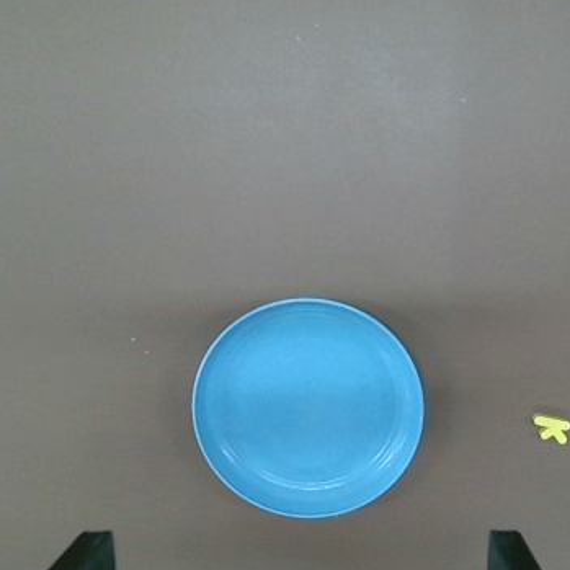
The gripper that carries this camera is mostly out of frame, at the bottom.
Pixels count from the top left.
fingertip plane to the blue plate near (x=307, y=407): 395 millimetres
